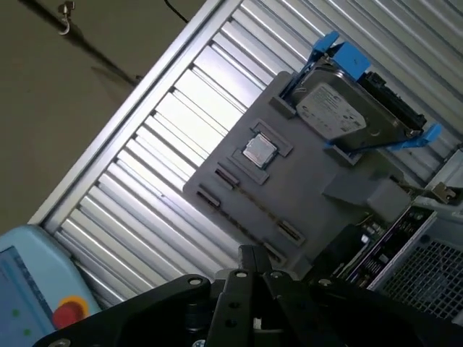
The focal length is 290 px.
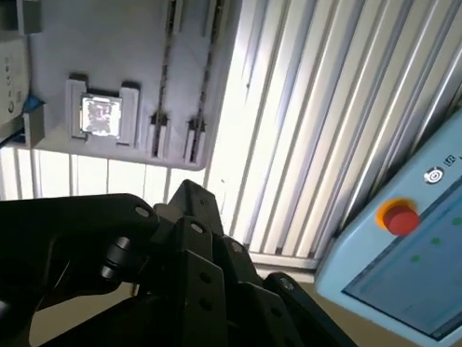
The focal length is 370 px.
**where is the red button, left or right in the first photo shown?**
left

